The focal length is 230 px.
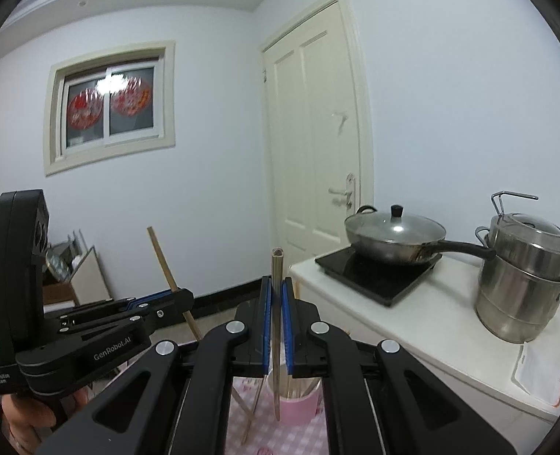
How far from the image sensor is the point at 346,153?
1.026 m

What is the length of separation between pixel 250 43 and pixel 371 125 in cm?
137.0

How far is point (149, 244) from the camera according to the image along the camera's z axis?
1.423 m

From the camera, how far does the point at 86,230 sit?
3.773ft

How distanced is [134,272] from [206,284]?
0.587 meters

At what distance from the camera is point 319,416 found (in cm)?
28.8

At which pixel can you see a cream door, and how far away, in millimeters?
(312, 142), 1215 millimeters

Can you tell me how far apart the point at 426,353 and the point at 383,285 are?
212 mm

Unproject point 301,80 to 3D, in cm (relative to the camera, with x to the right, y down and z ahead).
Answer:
(13.2, -88.3, 115.7)

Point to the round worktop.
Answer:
[298, 440]

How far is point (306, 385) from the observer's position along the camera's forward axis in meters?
0.303

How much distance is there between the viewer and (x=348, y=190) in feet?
3.483

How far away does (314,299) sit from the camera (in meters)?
0.617

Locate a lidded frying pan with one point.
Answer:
(395, 234)

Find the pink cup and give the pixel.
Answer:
(300,403)

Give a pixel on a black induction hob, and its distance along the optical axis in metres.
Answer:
[379,274], 0.554 metres

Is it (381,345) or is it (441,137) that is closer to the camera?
(381,345)

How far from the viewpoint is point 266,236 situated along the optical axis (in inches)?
74.33

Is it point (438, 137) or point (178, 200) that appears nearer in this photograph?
point (438, 137)

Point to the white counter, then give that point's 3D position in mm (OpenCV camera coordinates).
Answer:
[441, 318], at (371, 208, 393)

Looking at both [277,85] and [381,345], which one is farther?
[277,85]

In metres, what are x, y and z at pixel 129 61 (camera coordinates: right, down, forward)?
(-1.116, -1.247, 1.075)

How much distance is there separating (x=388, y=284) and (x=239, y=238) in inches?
54.91
